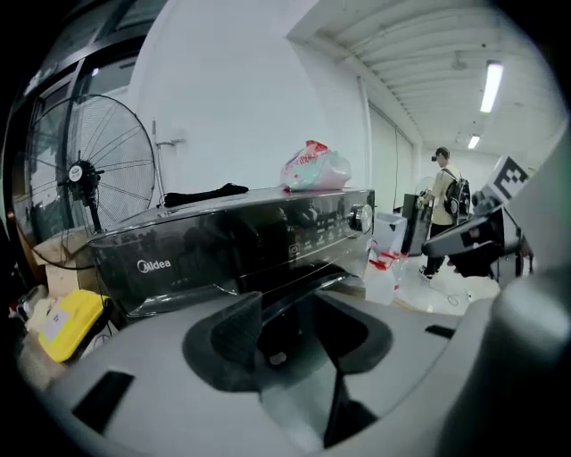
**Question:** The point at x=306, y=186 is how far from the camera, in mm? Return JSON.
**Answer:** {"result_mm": 270}

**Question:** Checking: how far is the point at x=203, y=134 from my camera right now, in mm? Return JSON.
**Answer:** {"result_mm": 644}

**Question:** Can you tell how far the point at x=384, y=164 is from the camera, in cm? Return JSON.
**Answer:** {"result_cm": 208.7}

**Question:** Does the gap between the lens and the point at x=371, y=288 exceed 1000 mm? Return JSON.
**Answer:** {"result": false}

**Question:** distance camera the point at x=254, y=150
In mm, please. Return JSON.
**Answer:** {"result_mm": 835}

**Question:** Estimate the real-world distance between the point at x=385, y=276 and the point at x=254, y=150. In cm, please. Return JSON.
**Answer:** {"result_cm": 118.7}

